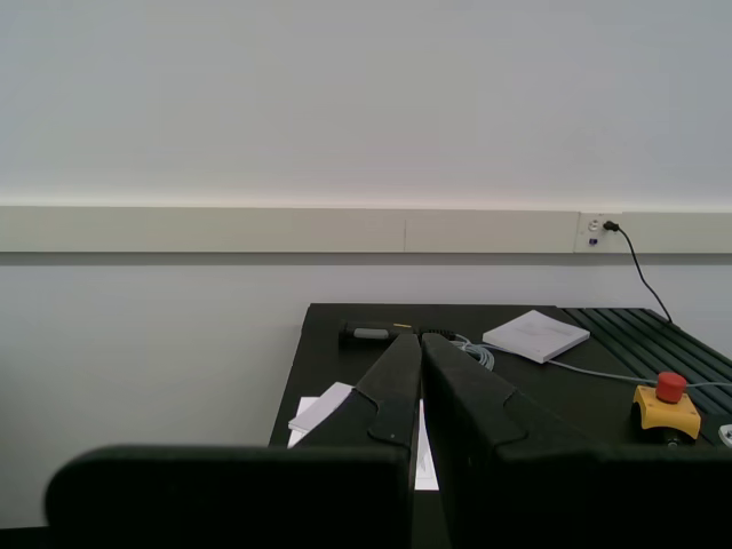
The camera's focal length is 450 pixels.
Operator: Give the 3D distance separating the surface at (635, 141) and the surface at (502, 208). Reply in plain English.
Robot: 369 millimeters
Operator: Now find how far the surface at (500, 89) is from the surface at (637, 36). Reply in plain English.
Robot: That's roughly 340 millimeters.
Operator: what is distance of the surface at (533, 165) to the camera
Reply in plain English.
Robot: I'd estimate 1117 millimeters.
Operator: Which is at a greater distance from the camera, the surface at (500, 89) or the surface at (533, 260)? Reply in plain English.
Robot: The surface at (533, 260), by depth.
